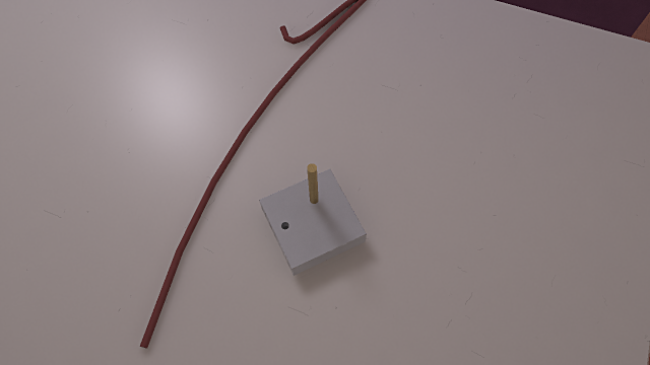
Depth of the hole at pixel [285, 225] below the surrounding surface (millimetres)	10 mm
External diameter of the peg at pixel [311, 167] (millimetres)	8 mm
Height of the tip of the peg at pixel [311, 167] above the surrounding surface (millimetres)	60 mm
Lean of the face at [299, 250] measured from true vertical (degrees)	90°
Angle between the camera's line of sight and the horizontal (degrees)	65°
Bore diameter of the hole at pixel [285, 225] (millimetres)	7 mm
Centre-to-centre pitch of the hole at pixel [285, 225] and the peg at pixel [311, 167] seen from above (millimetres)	34 mm
